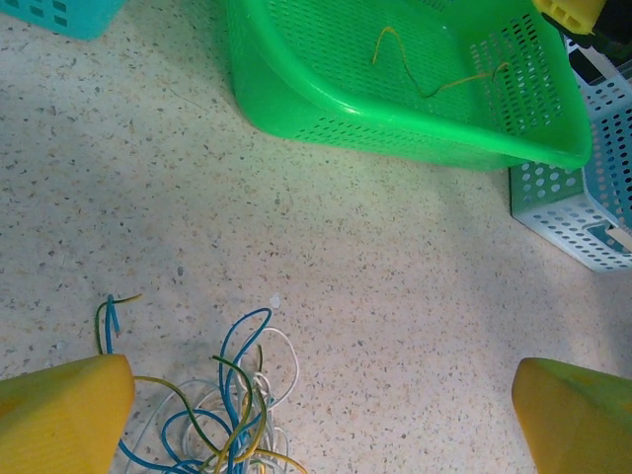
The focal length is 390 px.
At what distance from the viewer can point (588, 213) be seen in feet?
1.28

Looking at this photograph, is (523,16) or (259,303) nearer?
(259,303)

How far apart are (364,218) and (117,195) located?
0.598 ft

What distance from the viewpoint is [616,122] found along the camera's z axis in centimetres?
58.1

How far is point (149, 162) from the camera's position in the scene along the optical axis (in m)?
0.23

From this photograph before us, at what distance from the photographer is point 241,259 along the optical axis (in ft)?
0.81

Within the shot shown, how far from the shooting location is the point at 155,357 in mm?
205

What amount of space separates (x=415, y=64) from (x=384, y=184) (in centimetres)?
16.0

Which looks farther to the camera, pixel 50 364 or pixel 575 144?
pixel 575 144

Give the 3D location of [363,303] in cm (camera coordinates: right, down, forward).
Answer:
(3.6, 5.1, 29.0)

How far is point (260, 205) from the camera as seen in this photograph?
266 millimetres

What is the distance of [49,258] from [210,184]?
99 millimetres

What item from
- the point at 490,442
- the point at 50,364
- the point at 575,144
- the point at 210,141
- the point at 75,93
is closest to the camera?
the point at 50,364

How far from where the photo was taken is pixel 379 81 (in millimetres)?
370

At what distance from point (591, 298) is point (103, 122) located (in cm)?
56.7

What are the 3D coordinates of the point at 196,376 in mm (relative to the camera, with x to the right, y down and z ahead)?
(-67, 78, 213)

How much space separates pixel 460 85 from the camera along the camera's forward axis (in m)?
0.45

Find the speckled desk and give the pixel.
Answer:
(395, 257)
